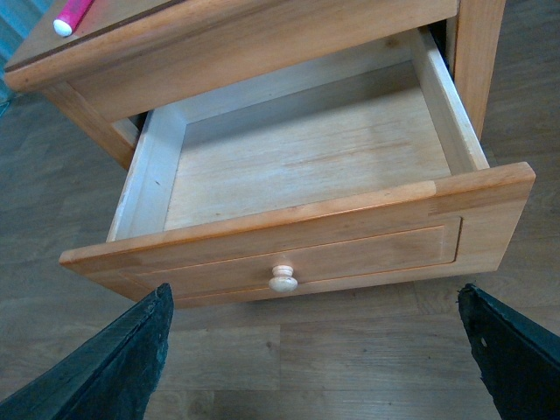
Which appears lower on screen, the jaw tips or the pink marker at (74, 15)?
The jaw tips.
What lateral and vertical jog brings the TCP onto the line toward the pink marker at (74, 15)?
8.1 in to the left, then 2.7 in up.
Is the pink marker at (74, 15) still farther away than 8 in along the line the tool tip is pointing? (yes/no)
Yes.
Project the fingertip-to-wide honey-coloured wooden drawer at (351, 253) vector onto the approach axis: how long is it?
6.0 in.
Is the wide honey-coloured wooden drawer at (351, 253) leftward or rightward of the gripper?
Right.
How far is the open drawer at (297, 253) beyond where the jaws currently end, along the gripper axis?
6.0 in.
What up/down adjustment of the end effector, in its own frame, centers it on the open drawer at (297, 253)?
3.9 in down.
